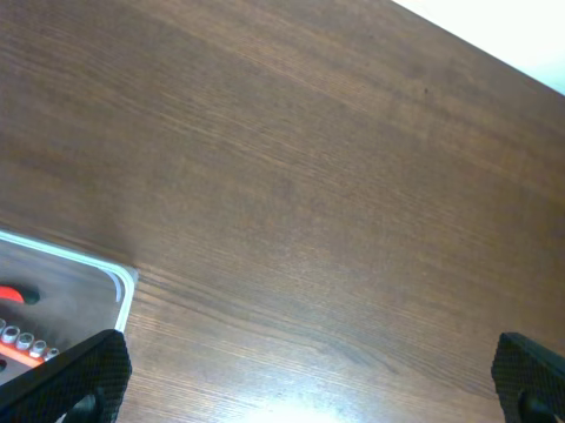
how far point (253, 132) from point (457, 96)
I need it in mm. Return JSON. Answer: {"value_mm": 266}
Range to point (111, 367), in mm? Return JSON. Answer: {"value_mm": 91}
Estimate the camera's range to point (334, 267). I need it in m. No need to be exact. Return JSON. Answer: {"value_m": 0.43}
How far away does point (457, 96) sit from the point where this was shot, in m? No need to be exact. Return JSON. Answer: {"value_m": 0.47}
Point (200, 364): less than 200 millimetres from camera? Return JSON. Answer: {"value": false}
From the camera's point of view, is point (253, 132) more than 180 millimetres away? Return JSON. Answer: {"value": true}
